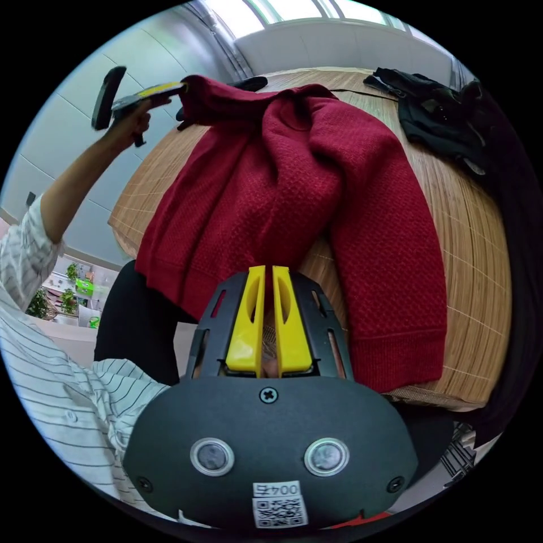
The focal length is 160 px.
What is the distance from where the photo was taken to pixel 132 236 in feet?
1.39

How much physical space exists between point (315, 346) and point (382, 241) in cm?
17.3

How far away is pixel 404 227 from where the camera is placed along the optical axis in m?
0.16

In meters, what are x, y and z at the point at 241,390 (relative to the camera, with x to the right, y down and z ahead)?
(-0.011, 0.040, 0.047)

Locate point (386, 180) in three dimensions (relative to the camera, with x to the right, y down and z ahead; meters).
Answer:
(0.180, -0.150, 0.183)

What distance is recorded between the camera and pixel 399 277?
153 millimetres

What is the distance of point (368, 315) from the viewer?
15.3cm

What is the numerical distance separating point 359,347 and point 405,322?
0.06m

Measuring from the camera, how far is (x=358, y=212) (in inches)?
7.46

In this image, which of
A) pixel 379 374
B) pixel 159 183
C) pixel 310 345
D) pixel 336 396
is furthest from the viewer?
pixel 159 183

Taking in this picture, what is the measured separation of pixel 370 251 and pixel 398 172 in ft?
0.55

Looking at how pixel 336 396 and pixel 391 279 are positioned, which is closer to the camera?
pixel 336 396

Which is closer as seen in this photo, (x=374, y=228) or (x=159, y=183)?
(x=374, y=228)

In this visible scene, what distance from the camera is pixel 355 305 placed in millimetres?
160

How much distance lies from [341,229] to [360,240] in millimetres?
29

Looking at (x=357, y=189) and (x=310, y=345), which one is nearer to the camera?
(x=310, y=345)

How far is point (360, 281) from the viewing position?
0.547 ft

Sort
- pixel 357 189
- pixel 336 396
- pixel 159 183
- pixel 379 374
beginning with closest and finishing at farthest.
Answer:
pixel 336 396 → pixel 379 374 → pixel 357 189 → pixel 159 183

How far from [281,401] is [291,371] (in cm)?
1.8

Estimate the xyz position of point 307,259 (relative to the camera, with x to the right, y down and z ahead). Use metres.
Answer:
(0.047, -0.021, 0.207)

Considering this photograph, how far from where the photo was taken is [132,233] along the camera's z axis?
0.43 meters

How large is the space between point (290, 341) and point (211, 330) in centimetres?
3.9

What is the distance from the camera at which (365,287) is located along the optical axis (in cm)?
16.3
